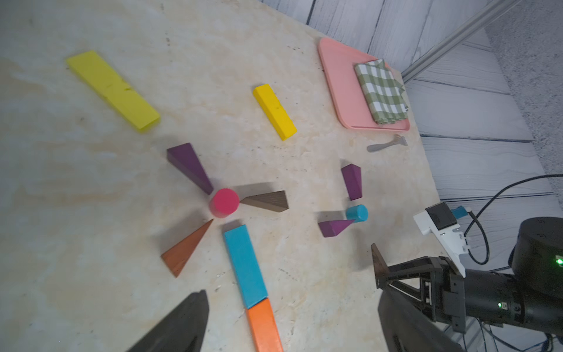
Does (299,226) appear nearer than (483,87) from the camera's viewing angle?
Yes

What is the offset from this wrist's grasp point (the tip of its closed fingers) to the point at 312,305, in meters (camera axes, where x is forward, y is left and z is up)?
(0.197, -0.036, -0.114)

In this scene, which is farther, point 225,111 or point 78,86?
point 225,111

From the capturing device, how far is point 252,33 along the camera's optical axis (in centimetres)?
36.2

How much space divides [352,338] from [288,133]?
0.327 metres

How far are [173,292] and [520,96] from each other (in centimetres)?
84.3

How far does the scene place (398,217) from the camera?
46.9 cm

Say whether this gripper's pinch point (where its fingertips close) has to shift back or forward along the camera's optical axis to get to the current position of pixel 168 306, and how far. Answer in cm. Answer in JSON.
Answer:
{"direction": "forward", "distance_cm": 10.9}

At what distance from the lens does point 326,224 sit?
1.049ft

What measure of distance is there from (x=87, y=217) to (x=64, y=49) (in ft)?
0.570

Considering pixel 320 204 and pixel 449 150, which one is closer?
pixel 320 204

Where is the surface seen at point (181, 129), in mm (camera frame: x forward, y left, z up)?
(255, 138, 69)

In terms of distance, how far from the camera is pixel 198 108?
27.4 centimetres

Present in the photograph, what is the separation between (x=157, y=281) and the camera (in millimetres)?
204

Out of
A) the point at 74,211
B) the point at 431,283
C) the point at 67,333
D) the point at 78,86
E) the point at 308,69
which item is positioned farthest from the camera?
the point at 308,69

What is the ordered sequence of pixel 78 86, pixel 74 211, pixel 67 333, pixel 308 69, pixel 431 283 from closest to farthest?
pixel 67 333 → pixel 74 211 → pixel 78 86 → pixel 431 283 → pixel 308 69

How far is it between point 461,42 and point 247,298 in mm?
823

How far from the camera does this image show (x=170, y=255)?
0.636ft

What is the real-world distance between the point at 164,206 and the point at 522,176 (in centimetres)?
79.6

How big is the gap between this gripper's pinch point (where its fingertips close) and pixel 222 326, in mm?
180

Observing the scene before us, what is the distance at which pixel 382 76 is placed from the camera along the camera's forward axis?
56.1 cm

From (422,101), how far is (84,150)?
842 millimetres

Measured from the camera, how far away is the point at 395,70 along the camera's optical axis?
678 millimetres

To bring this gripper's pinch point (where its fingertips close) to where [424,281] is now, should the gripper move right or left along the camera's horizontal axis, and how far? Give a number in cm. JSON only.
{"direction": "right", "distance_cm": 18.3}

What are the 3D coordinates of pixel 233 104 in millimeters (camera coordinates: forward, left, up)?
(304, 85, 118)

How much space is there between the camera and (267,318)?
24.2 cm

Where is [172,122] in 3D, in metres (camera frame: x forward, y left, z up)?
(0.251, 0.148, 0.076)
